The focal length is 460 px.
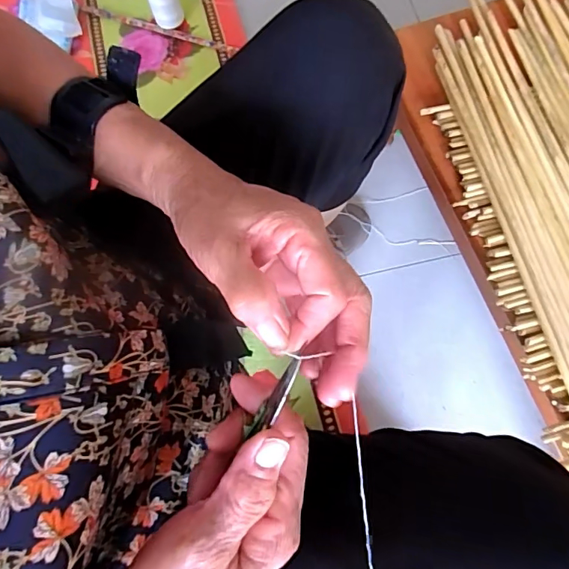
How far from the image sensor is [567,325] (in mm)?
454

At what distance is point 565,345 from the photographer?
1.479 feet

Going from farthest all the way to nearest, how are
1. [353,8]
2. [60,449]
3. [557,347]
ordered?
[557,347] > [353,8] > [60,449]

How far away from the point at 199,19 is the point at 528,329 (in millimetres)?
771

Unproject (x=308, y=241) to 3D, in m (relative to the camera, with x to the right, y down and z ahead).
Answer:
(0.014, -0.025, 0.243)

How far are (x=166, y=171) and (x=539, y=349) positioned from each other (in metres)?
0.40

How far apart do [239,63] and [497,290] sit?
34.2cm

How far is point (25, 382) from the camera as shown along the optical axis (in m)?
0.21

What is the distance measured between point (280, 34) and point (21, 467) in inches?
11.70

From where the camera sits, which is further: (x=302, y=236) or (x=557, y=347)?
(x=557, y=347)

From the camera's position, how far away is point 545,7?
1.723 ft

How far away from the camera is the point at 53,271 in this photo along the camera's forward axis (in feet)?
0.75

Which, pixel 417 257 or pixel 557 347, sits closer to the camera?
pixel 557 347

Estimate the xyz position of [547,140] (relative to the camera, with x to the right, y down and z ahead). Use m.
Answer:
(0.302, -0.167, 0.489)

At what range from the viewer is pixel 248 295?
0.764 ft

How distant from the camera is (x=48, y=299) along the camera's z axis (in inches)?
8.83

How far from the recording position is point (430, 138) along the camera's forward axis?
52.1cm

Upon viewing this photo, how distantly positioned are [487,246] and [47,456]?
428mm

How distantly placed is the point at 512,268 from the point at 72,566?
43.7 cm

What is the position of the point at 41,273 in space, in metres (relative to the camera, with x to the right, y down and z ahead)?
(-0.114, -0.008, 0.225)

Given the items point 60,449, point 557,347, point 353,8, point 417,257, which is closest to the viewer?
point 60,449

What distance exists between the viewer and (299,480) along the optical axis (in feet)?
0.82

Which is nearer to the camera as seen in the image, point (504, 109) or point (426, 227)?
point (504, 109)
